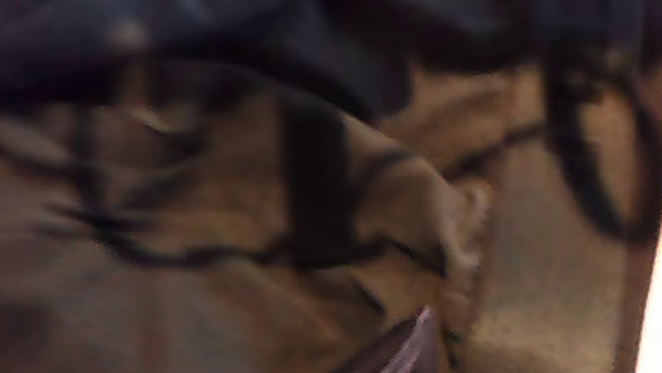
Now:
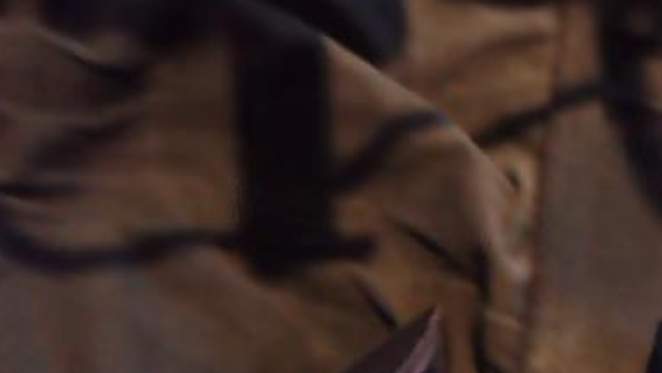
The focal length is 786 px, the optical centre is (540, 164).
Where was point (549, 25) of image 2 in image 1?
[502, 84]
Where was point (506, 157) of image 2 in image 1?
[467, 185]
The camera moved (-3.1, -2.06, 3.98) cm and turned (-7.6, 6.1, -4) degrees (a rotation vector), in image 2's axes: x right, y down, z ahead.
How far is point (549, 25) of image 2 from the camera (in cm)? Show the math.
Same point in image 1: (502, 84)
Lens distortion: small
Without the rotation = (502, 84) rotated by (7.6, -6.1, 4) degrees = (425, -30)
Disparity in x = 425 - 549 = -124 px
Pixels from centre = 425 - 540 = -115 px
Depth = (focal length × move right - pixels from centre × move ahead) / disparity = (786 × (-3.1) - (-115) × 3.98) / (-124) = (-2436.6 - (-457.7)) / (-124) = -1978.9 / (-124) = 16.0 cm
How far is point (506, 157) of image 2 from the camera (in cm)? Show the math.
Same point in image 1: (467, 185)
Lens distortion: small
Without the rotation = (467, 185) rotated by (7.6, -6.1, 4) degrees = (383, 72)
Disparity in x = 383 - 506 = -123 px
Pixels from centre = 383 - 540 = -157 px
Depth = (focal length × move right - pixels from centre × move ahead) / disparity = (786 × (-3.1) - (-157) × 3.98) / (-123) = (-2436.6 - (-624.86)) / (-123) = -1811.74 / (-123) = 14.7 cm
